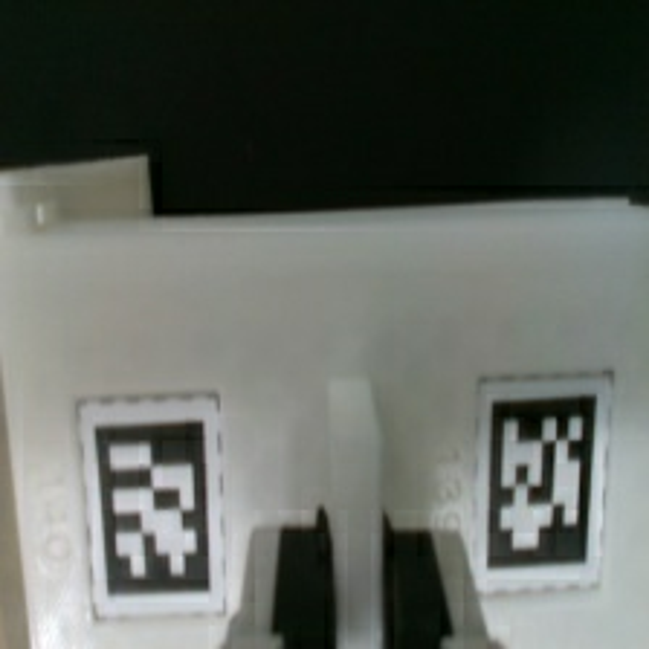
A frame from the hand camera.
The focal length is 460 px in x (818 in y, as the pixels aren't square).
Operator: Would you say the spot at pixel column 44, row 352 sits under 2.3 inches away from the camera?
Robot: no
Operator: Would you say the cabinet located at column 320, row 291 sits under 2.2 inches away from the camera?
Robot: no
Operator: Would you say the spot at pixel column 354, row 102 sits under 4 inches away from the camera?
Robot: no
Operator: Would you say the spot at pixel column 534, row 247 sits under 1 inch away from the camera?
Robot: no
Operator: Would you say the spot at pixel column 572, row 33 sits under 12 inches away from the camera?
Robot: yes
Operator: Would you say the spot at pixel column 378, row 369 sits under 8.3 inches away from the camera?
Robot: yes
